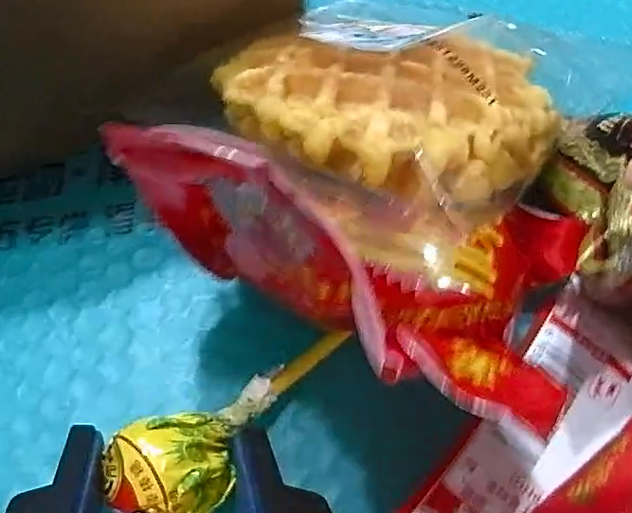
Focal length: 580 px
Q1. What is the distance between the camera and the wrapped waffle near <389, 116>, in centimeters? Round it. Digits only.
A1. 12

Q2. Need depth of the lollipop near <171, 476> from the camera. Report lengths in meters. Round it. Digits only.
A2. 0.10

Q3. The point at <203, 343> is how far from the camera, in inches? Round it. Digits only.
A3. 6

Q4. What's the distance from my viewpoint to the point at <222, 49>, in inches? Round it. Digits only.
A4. 6

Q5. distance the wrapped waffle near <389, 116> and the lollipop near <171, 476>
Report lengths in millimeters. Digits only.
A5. 82

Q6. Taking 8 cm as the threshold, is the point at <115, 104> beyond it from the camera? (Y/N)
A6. Y

